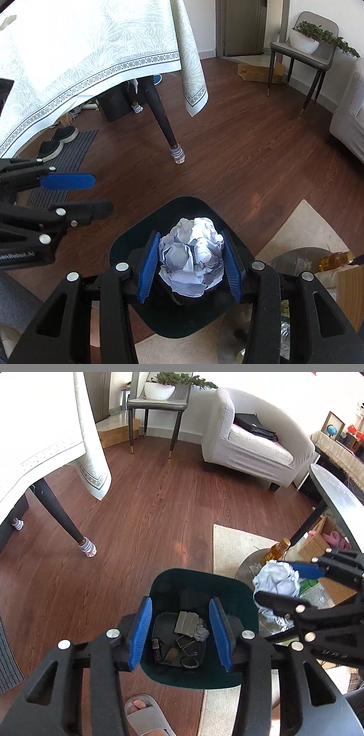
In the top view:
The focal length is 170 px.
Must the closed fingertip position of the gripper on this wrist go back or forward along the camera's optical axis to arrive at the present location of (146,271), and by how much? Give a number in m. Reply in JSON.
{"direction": "back", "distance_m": 0.052}

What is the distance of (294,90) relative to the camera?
1136 mm

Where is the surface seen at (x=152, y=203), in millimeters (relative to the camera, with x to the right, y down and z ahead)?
(-116, 80, 656)

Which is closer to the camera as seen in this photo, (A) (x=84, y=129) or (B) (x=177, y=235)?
(B) (x=177, y=235)

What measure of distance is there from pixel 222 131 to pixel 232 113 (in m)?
0.191

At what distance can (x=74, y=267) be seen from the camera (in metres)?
0.525

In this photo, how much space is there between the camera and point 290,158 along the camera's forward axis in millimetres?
716

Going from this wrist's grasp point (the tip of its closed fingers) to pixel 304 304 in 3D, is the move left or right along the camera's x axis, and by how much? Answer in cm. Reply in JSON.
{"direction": "right", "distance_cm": 4.1}

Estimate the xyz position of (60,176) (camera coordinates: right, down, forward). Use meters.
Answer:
(-0.115, -0.006, 0.133)

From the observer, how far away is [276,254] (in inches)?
19.29

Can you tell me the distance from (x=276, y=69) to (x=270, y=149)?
100.1 cm

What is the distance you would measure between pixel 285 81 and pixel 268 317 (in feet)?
5.764

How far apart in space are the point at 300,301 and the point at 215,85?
1.403 metres

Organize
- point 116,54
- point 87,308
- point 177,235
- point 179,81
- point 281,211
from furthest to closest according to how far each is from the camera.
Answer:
point 179,81 → point 281,211 → point 116,54 → point 177,235 → point 87,308

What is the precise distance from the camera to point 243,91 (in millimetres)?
1099

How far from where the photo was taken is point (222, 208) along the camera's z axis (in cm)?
61.3

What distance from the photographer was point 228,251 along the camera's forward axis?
0.294ft

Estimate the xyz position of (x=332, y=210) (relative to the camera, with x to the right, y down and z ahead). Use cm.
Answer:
(66.9, 12.1, 53.9)

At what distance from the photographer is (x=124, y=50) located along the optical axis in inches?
10.70

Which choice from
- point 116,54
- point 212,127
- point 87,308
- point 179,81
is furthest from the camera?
point 179,81

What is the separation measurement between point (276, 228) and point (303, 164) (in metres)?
0.392

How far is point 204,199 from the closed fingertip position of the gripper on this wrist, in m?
0.520

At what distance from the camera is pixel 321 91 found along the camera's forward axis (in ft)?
3.059

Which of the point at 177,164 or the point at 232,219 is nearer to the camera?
the point at 232,219

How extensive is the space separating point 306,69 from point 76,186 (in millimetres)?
1707

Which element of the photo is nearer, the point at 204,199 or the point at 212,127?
the point at 204,199

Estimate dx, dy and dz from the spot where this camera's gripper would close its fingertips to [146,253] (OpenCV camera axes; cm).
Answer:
(-2.7, -0.3, -4.1)
